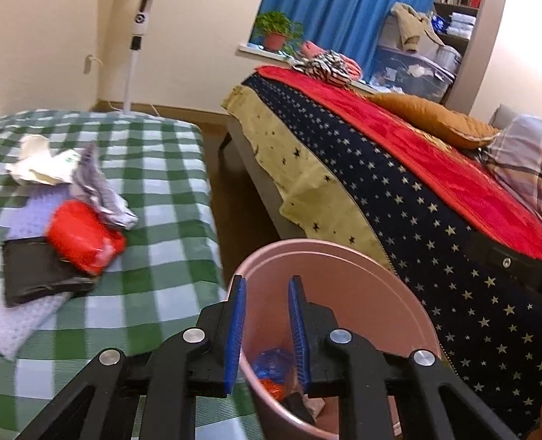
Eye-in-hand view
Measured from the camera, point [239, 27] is 1238 mm away.
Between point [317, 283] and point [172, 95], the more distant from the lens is point [172, 95].
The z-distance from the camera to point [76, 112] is 419 mm.
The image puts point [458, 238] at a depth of 270 mm.
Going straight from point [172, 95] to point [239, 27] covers 536 mm.
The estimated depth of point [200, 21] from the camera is 1145 mm.
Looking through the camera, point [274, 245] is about 316 mm away.
